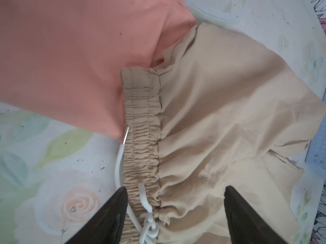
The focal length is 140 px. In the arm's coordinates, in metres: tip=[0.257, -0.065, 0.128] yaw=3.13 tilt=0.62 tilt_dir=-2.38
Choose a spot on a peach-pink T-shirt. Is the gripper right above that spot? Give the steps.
Peach-pink T-shirt: pixel (60, 63)
Spot straight below the gripper: (147, 161)
Error right in the picture ≈ -0.078 m
Error up in the picture ≈ 0.097 m
Picture right, in the arm's axes = (cos(yaw), sin(yaw)) = (cos(3.13), sin(3.13)) = (-1.000, 0.012)
Picture up, in the arm's axes = (-sin(yaw), cos(yaw)) = (-0.012, -1.000)
Move = error right × picture right + error up × picture up = -0.078 × (-1.000, 0.012) + 0.097 × (-0.012, -1.000) = (0.077, -0.098) m
Target = tip + move = (0.257, -0.065) + (0.077, -0.098) = (0.334, -0.163) m
Distance to move = √(0.077² + (-0.098)²) = 0.125 m
Lined up (within 0.02 m)? 0.125 ≥ 0.02, so no
